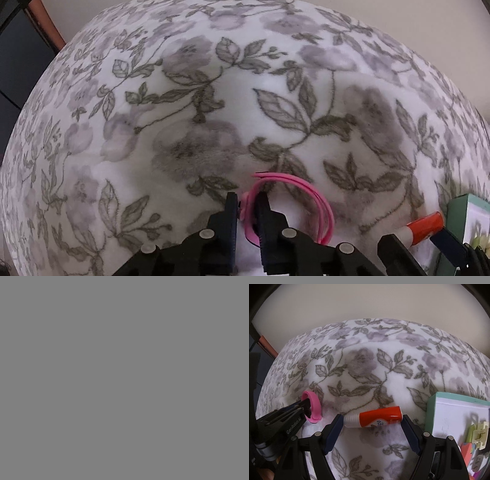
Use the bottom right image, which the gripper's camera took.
**Find the real distance, not the image one, between the spot at (x=410, y=437) and the white cap near (x=352, y=421). [cm] Return JSON.**
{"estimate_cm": 7.2}

**Find the real distance, not the image one, between the spot at (x=418, y=328) and the floral blanket near (x=369, y=368). [cm] Return JSON.**
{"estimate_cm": 19.2}

**Find the real distance, not the image one, between the spot at (x=347, y=437) and the spot at (x=321, y=423). [cm] Return JSON.**
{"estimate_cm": 5.4}

**Find the real distance, not the image one, between the spot at (x=348, y=448) and the spot at (x=388, y=401). [cm] Return JSON.**
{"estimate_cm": 9.6}

**How much distance separates the camera from the floral blanket near (x=369, y=368)? [cm] Return JSON.**
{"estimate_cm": 16.3}

**Tell me: the spot at (x=410, y=437) or the white cap near (x=352, y=421), which is nearer the camera? Return JSON.**
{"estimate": "spot at (x=410, y=437)"}

**Tell me the distance from the camera to the spot at (x=321, y=423). [cm] Return JSON.**
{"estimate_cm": 13.9}

